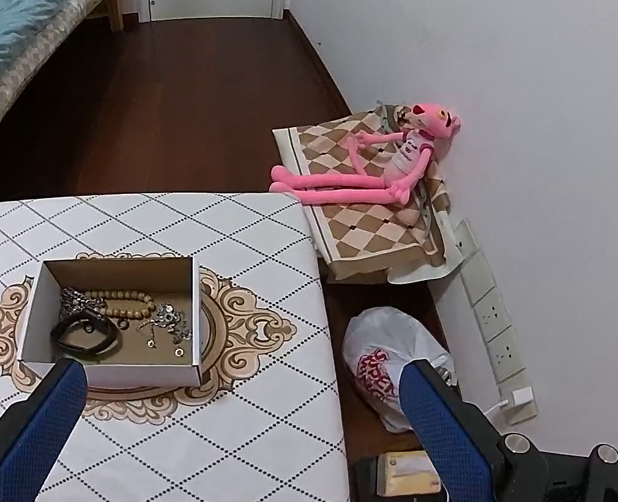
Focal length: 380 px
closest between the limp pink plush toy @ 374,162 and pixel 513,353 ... pixel 513,353
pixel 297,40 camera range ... 79 inches
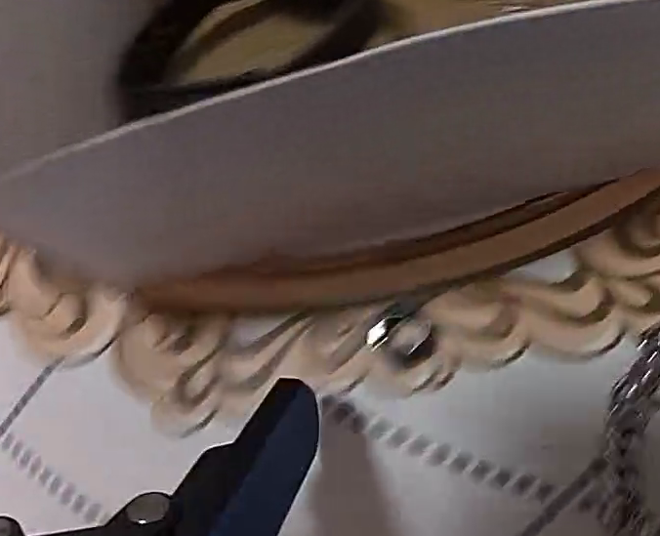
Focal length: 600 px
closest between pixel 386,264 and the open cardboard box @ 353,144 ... the open cardboard box @ 353,144
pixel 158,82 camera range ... 7 inches
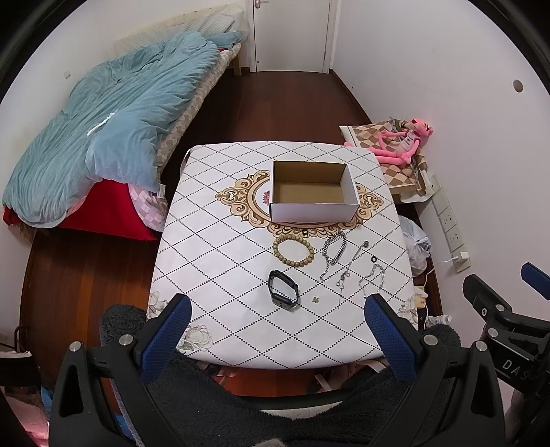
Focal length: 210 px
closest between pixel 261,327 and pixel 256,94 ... pixel 261,327
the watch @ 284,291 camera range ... 16 inches
